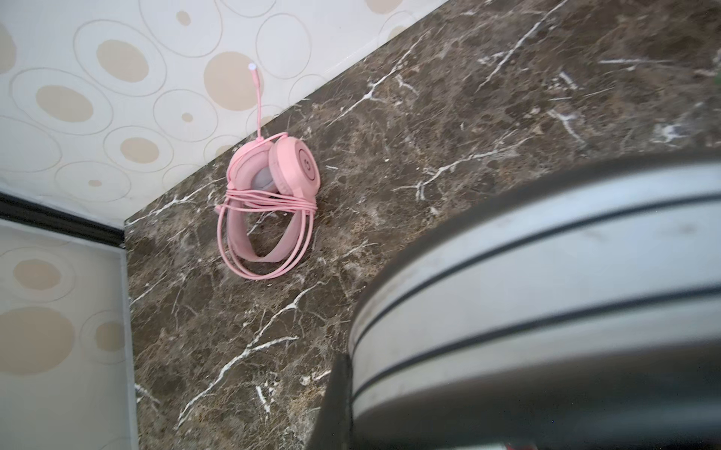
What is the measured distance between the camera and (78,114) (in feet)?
1.330

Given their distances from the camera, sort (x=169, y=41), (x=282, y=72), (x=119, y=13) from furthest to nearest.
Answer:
(x=282, y=72) > (x=169, y=41) > (x=119, y=13)

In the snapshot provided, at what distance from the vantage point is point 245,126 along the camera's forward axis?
0.549m

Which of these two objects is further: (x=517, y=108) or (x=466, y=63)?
(x=466, y=63)

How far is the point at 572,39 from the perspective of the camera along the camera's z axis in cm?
42.5

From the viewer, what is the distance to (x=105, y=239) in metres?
0.571

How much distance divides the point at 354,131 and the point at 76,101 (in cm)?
44.3

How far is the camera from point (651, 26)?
0.397 meters

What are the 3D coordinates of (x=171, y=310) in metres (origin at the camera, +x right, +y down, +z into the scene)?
(-0.345, 0.147, 0.468)

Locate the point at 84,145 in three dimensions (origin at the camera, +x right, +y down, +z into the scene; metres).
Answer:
(-0.478, -0.132, 0.442)

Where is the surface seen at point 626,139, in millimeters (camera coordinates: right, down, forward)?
(379, -113, 354)

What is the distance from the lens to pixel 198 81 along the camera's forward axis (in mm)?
449

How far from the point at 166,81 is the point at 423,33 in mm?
489

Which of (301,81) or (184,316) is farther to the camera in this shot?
(301,81)

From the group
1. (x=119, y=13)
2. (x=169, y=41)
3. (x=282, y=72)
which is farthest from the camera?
(x=282, y=72)

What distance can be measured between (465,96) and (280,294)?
1.484 ft

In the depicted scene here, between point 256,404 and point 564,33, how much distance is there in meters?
0.755

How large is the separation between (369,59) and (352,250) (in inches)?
15.37

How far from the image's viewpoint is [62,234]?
1.673ft

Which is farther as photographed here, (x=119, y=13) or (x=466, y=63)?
(x=466, y=63)

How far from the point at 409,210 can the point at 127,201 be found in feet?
2.004

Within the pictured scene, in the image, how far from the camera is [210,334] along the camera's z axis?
16.97 inches

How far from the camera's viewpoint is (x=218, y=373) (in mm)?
405
